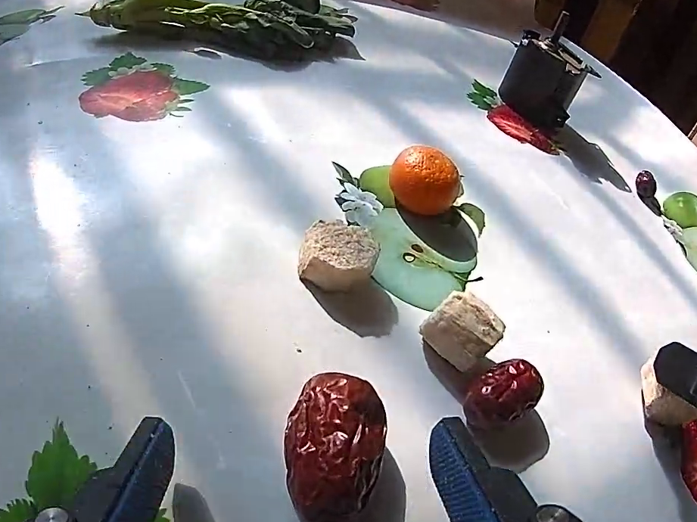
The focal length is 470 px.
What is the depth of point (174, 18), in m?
0.27
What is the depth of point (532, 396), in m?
0.14
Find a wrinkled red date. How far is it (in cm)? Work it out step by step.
Location: (335, 431)
Edge pixels: (284, 447), (384, 447)
Size in pixels = 384 - 284 = 100 px
Actual size ≈ 2.7 cm
Depth = focal length · actual size / size in pixels = 470 · 2.7 / 100 = 12.7 cm
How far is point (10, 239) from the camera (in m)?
0.16
